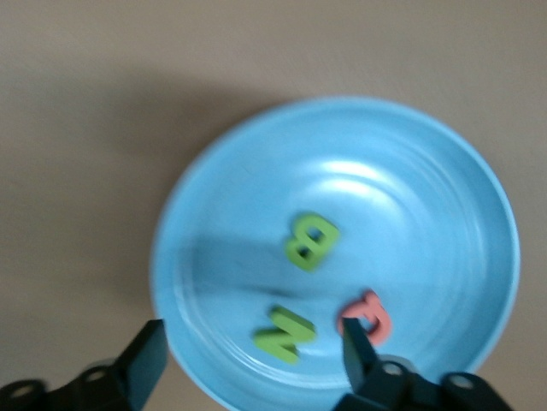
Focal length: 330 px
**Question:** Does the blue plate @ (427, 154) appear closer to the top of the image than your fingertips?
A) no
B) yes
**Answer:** B

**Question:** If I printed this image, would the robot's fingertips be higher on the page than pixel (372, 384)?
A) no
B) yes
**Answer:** B

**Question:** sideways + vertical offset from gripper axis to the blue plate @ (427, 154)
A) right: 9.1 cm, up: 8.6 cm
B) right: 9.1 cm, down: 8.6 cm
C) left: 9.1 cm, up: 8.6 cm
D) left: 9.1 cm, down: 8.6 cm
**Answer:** A

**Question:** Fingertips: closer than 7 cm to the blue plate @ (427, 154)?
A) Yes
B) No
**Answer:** B

